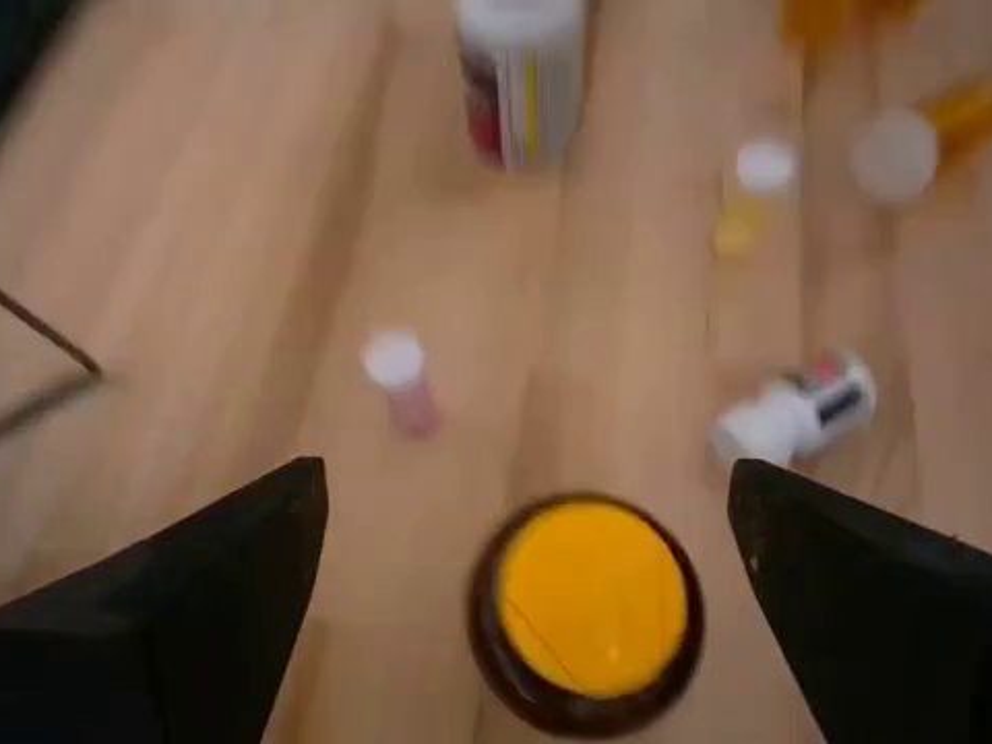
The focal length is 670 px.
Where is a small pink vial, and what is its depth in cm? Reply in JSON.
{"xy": [393, 354], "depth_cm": 28.7}
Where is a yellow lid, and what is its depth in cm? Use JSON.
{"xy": [590, 596], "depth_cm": 16.9}
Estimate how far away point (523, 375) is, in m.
0.348
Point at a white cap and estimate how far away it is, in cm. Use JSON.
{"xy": [893, 156], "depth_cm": 35.6}
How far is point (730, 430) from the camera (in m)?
0.296
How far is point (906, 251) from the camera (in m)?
0.364
